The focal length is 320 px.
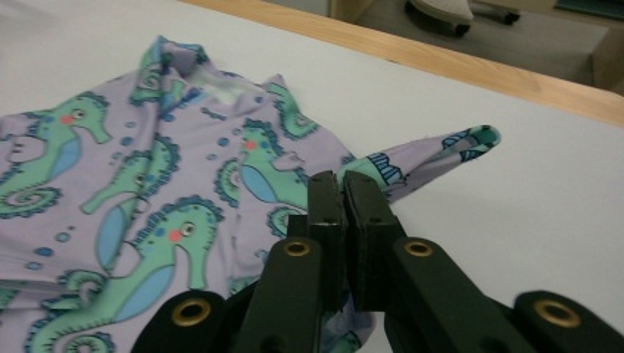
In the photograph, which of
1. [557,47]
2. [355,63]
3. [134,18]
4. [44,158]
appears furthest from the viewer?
[557,47]

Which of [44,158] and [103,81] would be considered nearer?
[44,158]

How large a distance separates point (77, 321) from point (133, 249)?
4.2cm

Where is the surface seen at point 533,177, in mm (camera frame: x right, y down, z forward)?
(165, 0, 235)

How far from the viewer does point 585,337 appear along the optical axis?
0.167ft

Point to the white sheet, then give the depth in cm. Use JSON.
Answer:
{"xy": [515, 191], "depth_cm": 22.5}

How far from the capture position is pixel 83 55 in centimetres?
32.2

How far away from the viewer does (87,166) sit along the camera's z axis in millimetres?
223

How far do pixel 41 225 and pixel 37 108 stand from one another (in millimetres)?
138

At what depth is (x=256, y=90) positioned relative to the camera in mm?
284

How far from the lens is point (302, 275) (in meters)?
0.063

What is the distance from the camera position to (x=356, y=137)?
0.256m

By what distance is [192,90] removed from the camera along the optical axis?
11.19 inches

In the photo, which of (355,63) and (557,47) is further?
(557,47)

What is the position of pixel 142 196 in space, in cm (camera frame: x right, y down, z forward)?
(-11.1, 1.2, 20.9)

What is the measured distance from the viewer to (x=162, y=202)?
8.12 inches

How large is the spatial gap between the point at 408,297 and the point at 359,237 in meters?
0.020

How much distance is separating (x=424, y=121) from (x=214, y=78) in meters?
0.195
